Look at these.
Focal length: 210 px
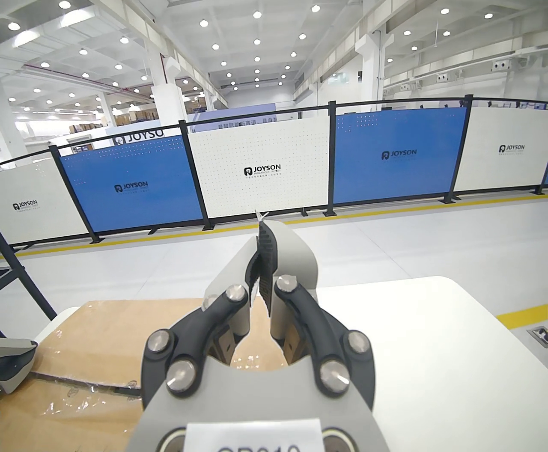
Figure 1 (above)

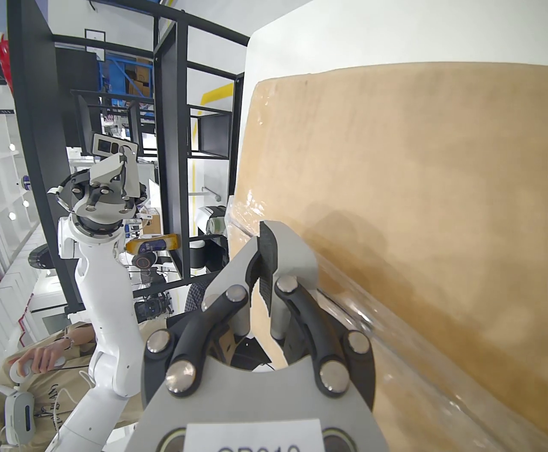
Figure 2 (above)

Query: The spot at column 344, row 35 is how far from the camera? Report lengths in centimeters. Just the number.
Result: 26
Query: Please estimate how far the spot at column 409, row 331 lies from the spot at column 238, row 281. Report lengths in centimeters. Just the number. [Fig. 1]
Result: 43
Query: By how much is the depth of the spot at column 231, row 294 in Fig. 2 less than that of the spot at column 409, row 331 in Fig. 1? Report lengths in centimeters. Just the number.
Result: 29
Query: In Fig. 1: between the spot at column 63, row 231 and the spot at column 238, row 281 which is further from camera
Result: spot at column 63, row 231
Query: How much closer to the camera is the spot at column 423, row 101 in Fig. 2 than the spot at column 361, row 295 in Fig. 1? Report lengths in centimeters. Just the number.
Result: 38
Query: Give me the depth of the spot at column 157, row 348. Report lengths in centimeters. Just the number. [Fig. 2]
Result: 7
